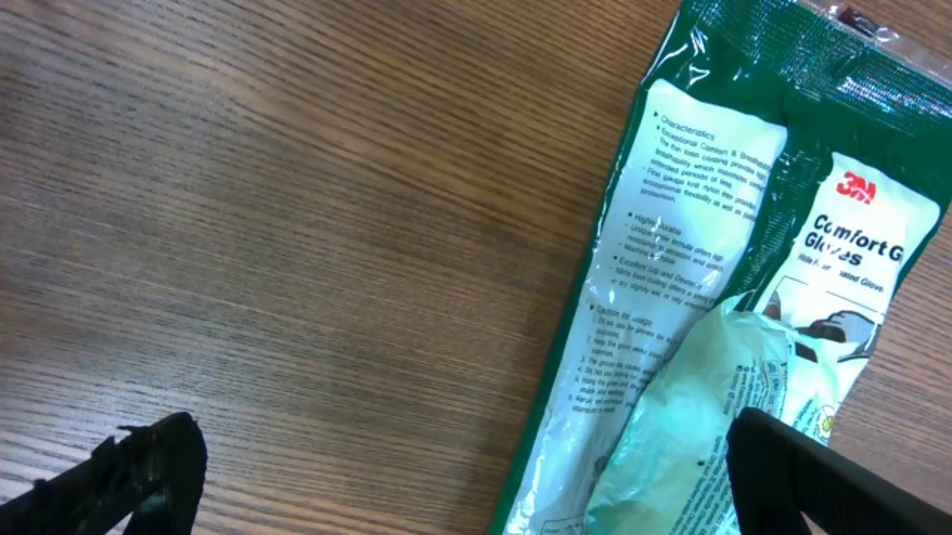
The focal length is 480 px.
(1) what sideways move puts the gripper in line with the green glove package at (778,193)? Measure in m.
Solution: right by 0.106
(2) How far ahead of the fingertips, along the approach axis, is the green glove package at (778,193)? Measure in m.
Solution: 0.091
(3) How much up or down, in gripper terms, separates the jaws' aim from the green glove package at (778,193)? Measure in m.
Solution: up by 0.022
